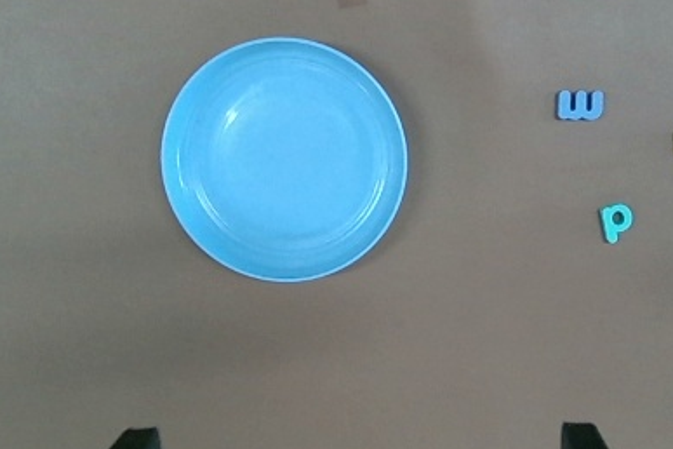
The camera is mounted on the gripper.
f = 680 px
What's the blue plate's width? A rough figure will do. 8 inches.
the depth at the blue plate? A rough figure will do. 22 inches.
